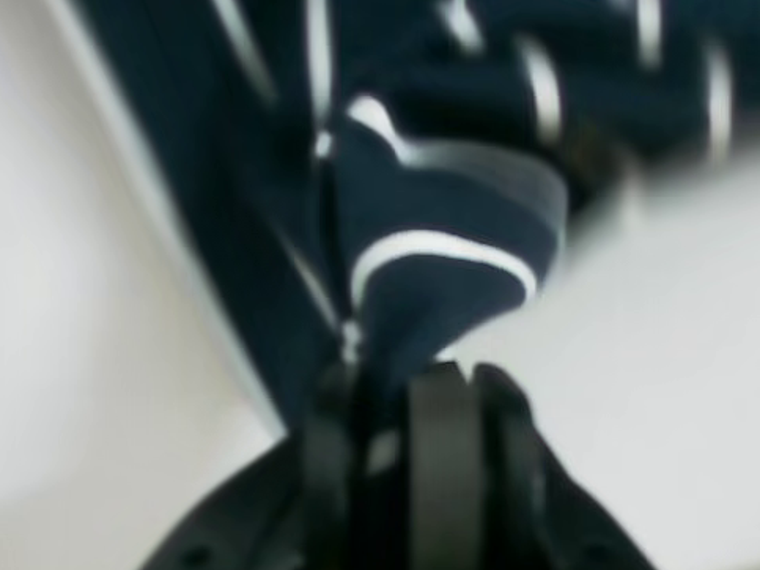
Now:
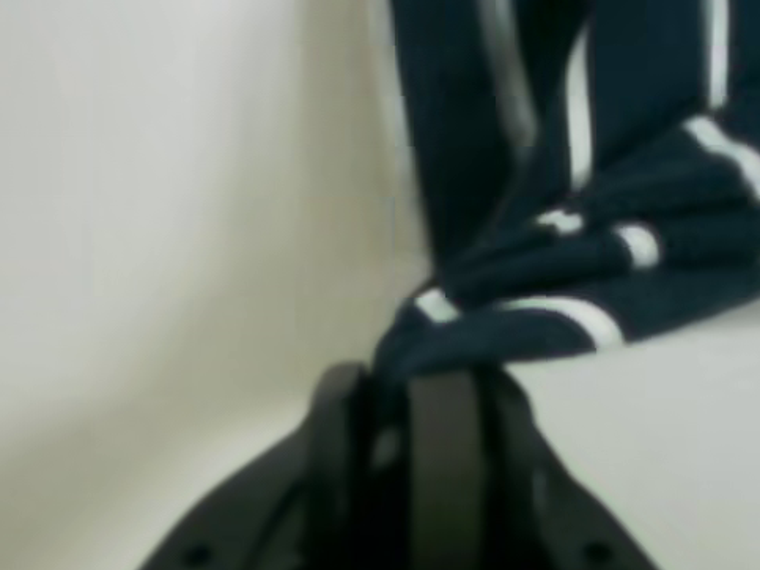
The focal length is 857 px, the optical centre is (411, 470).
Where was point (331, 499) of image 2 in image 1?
on the gripper
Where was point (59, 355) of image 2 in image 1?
out of view
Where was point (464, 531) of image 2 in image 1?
on the gripper
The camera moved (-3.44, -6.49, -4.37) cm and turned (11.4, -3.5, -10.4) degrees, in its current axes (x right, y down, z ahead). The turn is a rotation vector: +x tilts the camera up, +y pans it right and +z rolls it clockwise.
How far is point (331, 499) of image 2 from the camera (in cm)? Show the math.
In image 1: it moves with the camera, so can't triangulate
Estimated depth ≈ 9.2 cm
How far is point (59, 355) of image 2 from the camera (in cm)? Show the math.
In image 1: out of view, so can't triangulate
Estimated depth ≈ 26.2 cm
